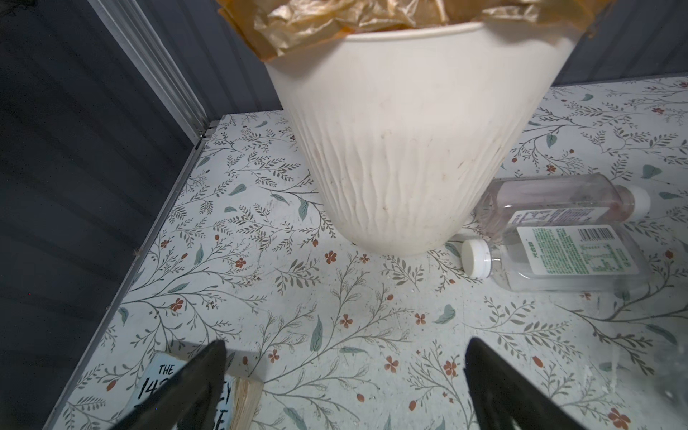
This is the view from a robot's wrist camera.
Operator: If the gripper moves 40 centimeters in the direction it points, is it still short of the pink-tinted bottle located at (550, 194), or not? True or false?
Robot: False
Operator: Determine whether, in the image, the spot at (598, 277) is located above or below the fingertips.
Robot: The spot at (598, 277) appears above the fingertips in the image.
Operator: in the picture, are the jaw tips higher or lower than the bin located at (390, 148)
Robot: In the picture, the jaw tips appear lower than the bin located at (390, 148).
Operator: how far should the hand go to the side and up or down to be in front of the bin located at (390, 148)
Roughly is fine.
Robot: 3 centimeters to the right and 5 centimeters up in the gripper's frame.
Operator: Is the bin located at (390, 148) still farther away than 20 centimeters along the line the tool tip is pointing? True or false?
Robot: False
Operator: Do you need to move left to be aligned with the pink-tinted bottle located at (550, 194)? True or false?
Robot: False
